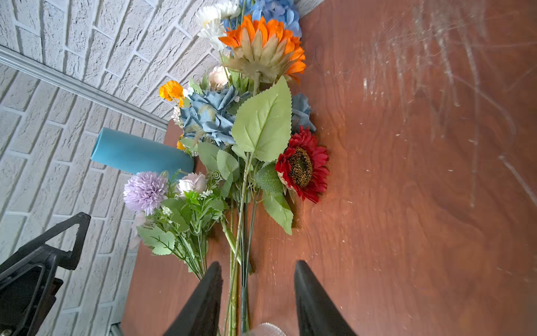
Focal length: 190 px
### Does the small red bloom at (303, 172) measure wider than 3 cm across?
Yep.

